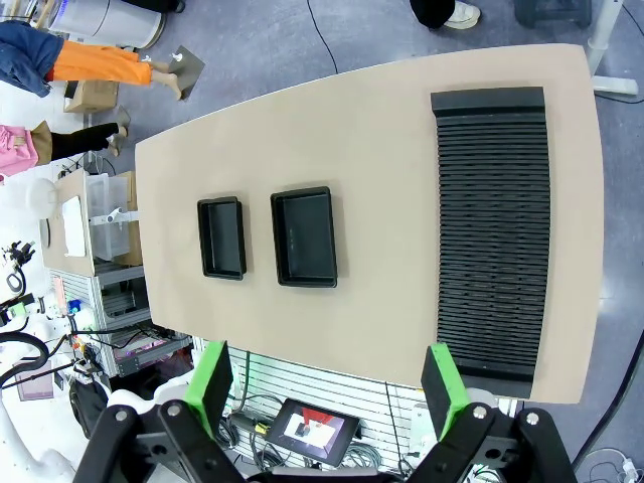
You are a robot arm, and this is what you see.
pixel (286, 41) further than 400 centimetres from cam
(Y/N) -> N.
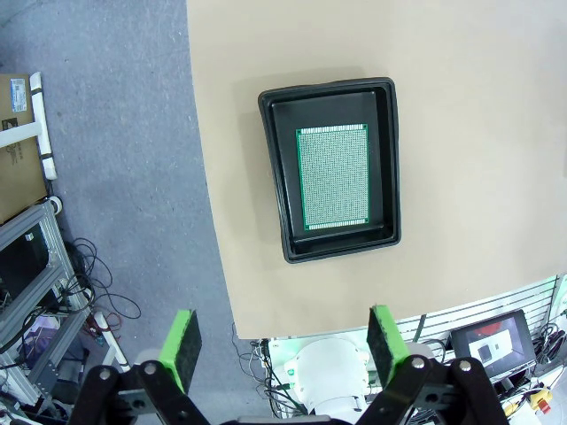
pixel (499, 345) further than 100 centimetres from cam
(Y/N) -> N.
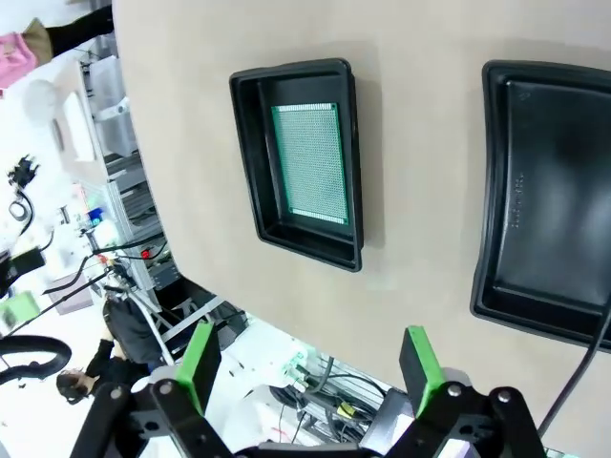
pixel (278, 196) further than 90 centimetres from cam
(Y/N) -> N.
